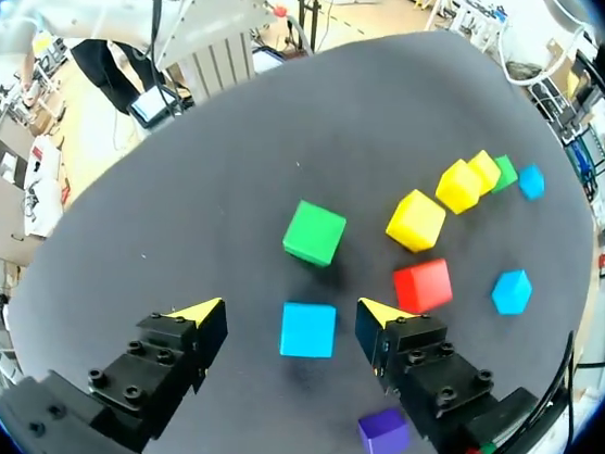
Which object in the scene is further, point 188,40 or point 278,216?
point 188,40

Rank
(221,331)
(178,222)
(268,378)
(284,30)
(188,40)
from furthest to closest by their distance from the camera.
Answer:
(284,30) > (188,40) > (178,222) > (268,378) > (221,331)

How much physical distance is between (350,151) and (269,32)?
186.2cm

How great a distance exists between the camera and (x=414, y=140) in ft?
0.643

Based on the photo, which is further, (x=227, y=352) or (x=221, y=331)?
(x=227, y=352)

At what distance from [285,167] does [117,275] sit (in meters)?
0.173

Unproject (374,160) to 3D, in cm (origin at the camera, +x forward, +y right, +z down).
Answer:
(18.6, 6.2, -5.7)

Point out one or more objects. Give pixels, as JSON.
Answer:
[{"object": "purple cube", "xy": [385, 436]}]

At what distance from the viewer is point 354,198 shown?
175 mm

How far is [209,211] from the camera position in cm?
16.6

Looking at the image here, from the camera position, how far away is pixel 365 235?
0.167 metres

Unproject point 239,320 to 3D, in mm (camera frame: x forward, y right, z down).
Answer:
(146, -43, 65)

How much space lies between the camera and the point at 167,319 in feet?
0.253

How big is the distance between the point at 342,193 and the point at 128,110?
111.6cm

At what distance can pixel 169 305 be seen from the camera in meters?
0.144

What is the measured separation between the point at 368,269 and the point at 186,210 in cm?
14.7

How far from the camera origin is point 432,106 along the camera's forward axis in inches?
8.43

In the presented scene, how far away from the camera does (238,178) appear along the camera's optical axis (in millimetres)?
175
